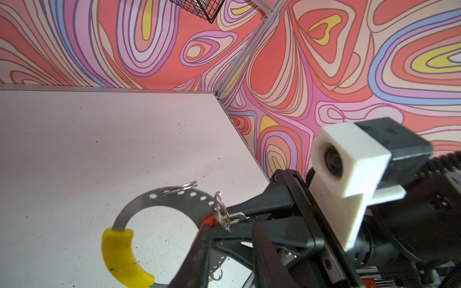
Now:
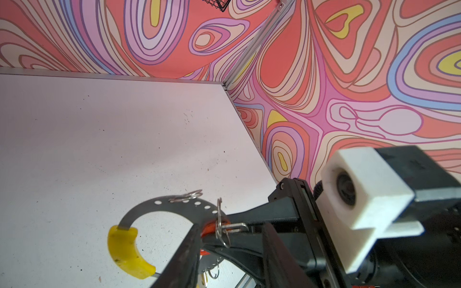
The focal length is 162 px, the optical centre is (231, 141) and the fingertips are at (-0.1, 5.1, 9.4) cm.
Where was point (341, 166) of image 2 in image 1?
[326, 140]
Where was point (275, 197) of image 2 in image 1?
[269, 188]
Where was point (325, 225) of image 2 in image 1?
[319, 207]
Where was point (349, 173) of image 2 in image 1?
[334, 144]
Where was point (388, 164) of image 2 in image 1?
[366, 133]
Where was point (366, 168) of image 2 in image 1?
[348, 138]
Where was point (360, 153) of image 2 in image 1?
[342, 127]
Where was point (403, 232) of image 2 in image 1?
[389, 197]
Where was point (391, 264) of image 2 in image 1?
[385, 243]
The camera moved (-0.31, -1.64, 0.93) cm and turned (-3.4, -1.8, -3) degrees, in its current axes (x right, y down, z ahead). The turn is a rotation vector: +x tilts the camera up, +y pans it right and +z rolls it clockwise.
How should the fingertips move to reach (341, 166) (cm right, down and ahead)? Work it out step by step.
Same point in image 1: (326, 140)
Lens distortion: small
Without the rotation = (326, 140) rotated by (3.4, 1.8, 3) degrees = (333, 135)
Shift in y = 135 - 166 = -31 px
Pixels from centre = 135 - 141 = -6 px
Depth = (focal length * move down - pixels from centre * move ahead) / shift = (162 * (-1.64) - (-6) * 0.93) / (-31) = (-265.68 - (-5.58)) / (-31) = -260.1 / (-31) = 8.4 cm
Right of the camera = (x - centre x) * depth / focal length = (341 - 231) * 8.4 / 162 = 5.7 cm
Down from the camera = (y - centre y) * depth / focal length = (166 - 141) * 8.4 / 162 = 1.3 cm
Offset = (right, down, depth) - fingertips = (5.7, 1.3, 8.4) - (-0.1, 5.1, 9.4) = (5.8, -3.8, -1.0) cm
Between the fingers? no
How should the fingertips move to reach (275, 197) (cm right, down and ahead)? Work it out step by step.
Same point in image 1: (269, 188)
Lens distortion: small
Without the rotation = (269, 188) rotated by (3.4, 1.8, 3) degrees = (272, 180)
Shift in y = 180 - 197 = -17 px
Pixels from centre = 180 - 141 = 39 px
Depth = (focal length * move down - pixels from centre * move ahead) / shift = (162 * (-1.64) - 39 * 0.93) / (-17) = (-265.68 - 36.27) / (-17) = -301.95 / (-17) = 17.8 cm
Right of the camera ≈ 4.8 cm
Down from the camera ≈ 5.8 cm
Offset = (right, down, depth) - fingertips = (4.8, 5.8, 17.8) - (-0.1, 5.1, 9.4) = (4.9, 0.7, 8.4) cm
Between the fingers? no
